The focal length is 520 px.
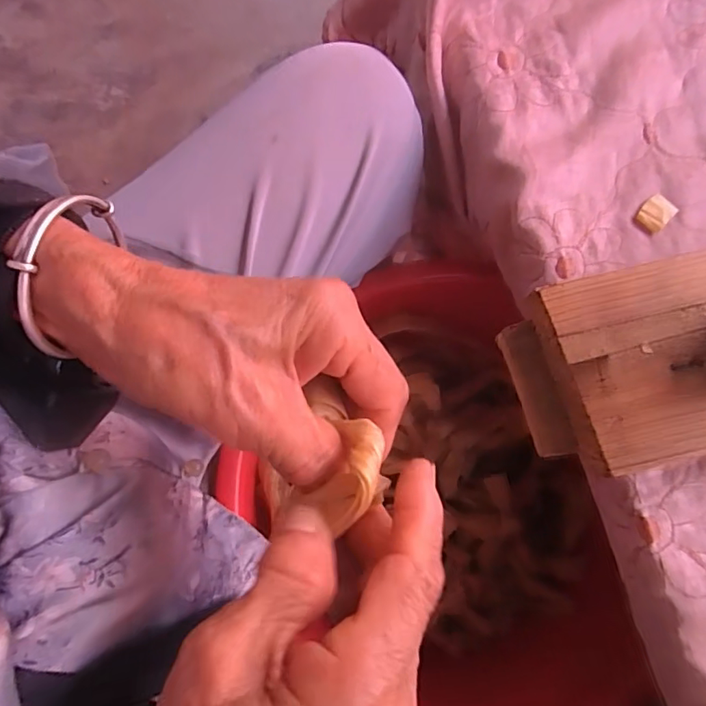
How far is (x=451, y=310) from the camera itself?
1.399 feet

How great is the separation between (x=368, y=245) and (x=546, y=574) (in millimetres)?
318

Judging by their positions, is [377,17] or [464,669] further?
[464,669]

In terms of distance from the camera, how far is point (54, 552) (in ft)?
0.647

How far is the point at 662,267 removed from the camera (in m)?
0.239

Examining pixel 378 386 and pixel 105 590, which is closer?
pixel 378 386

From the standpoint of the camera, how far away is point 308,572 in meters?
0.156

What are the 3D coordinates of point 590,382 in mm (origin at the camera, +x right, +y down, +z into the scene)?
(103, 13, 228)

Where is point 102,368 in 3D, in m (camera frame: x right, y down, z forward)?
(-0.083, 0.005, 0.175)

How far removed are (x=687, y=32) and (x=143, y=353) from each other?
14.18 inches

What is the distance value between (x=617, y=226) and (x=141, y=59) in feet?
2.396

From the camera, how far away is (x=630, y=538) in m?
0.264

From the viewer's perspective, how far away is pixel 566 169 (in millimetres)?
286

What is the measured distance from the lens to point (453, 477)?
422 millimetres

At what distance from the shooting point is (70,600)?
0.639ft

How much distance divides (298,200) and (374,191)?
49mm

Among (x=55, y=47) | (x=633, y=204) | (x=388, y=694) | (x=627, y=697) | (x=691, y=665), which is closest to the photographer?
(x=388, y=694)

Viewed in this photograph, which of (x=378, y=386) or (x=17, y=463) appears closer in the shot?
(x=378, y=386)

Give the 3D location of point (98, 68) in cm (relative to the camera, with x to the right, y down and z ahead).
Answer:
(-34.9, -39.1, 71.9)

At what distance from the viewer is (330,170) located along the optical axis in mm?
287

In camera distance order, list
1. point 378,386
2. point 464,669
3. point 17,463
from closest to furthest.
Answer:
point 378,386 < point 17,463 < point 464,669

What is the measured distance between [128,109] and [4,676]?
0.737 m

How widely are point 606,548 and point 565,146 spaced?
322mm
